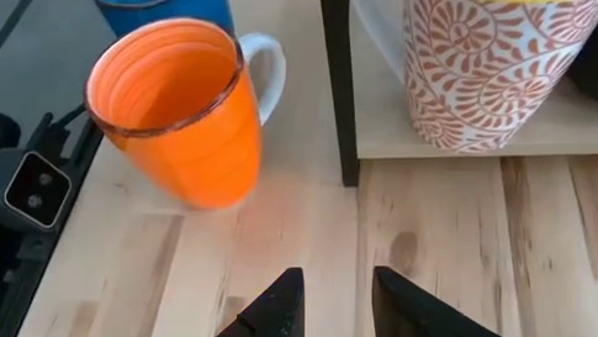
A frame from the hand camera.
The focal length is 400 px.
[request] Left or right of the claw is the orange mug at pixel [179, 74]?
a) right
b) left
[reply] b) left
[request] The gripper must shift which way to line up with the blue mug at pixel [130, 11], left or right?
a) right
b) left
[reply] b) left
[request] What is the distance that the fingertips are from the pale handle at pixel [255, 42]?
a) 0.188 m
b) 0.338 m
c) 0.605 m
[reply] a) 0.188 m
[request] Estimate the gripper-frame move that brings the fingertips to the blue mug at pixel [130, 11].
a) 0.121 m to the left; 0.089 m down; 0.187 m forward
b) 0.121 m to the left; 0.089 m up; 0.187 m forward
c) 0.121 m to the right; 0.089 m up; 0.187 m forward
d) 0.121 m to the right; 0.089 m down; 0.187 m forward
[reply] b) 0.121 m to the left; 0.089 m up; 0.187 m forward
